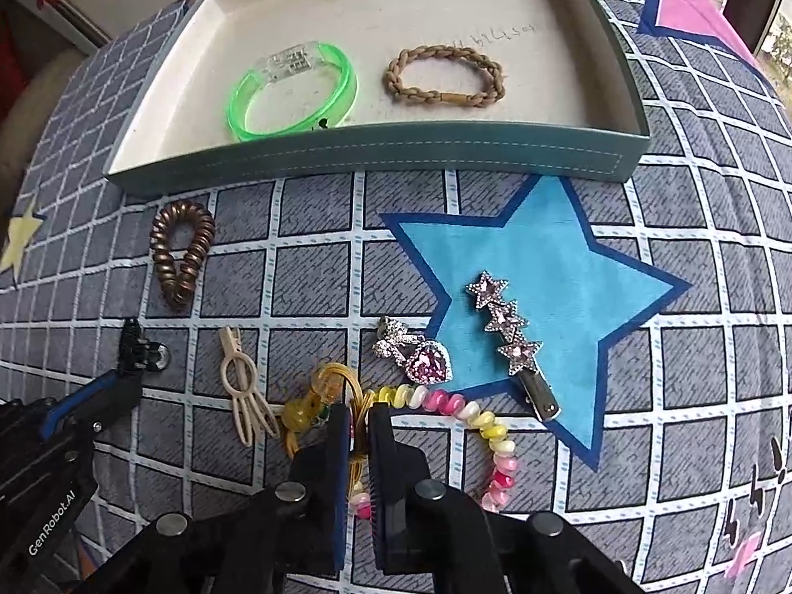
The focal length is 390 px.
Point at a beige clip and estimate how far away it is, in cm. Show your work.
Position in the image: (239, 386)
Endpoints: (220, 329), (261, 438)
Size in pixels = √((261 − 220)² + (438 − 329)²) = 116 px
Real size ≈ 5.3 cm
Depth = focal length × real size ÷ size in pixels = 390 × 5.3 ÷ 116 = 17.8 cm
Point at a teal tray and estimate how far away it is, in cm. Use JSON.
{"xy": [378, 156], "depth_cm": 15.8}
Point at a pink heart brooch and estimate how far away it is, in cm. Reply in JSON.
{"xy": [419, 359], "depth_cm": 14.5}
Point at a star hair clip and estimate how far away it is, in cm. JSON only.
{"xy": [512, 340], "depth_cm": 13.3}
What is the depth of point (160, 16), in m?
0.300
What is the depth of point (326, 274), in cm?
16.8
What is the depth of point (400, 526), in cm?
6.9
